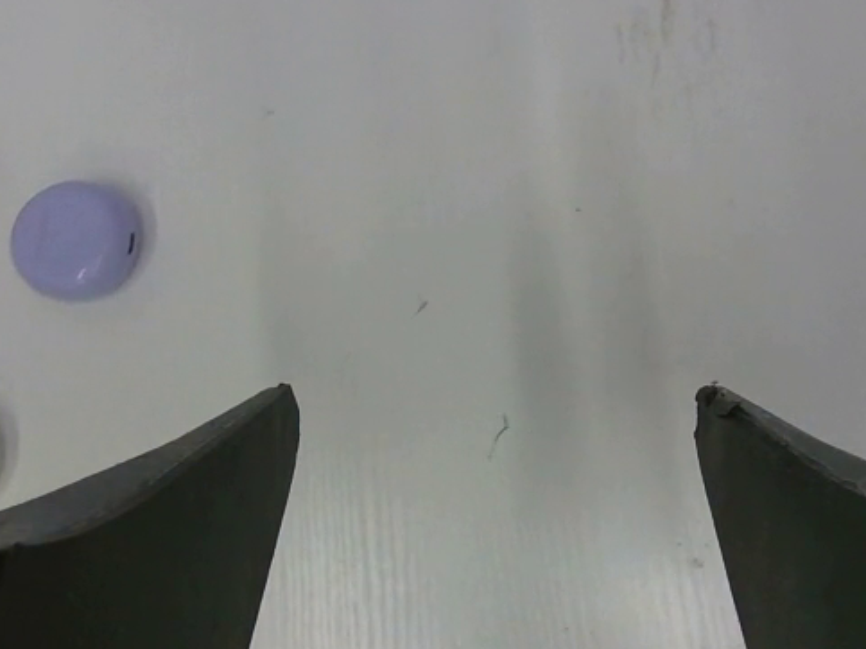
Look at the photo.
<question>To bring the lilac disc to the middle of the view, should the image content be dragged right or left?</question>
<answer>Right.</answer>
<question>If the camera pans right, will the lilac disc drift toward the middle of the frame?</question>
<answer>No.</answer>
